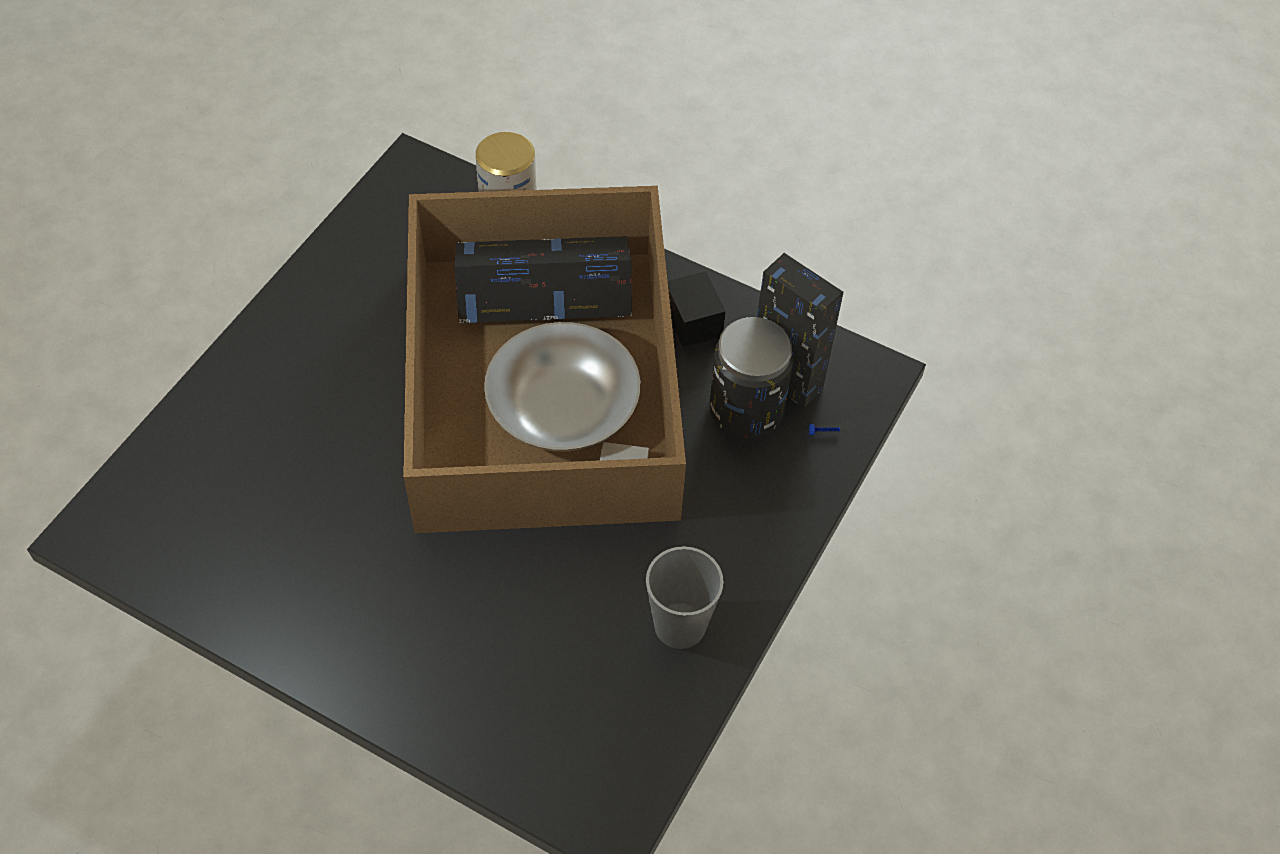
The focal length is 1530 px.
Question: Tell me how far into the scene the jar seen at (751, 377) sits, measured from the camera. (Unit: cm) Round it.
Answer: 170 centimetres.

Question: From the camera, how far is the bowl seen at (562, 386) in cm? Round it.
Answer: 183 centimetres.

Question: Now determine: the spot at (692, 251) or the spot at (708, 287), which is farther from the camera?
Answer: The spot at (692, 251).

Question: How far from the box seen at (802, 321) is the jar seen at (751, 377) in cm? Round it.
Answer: 9 centimetres.

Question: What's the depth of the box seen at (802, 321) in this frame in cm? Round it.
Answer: 171 centimetres.

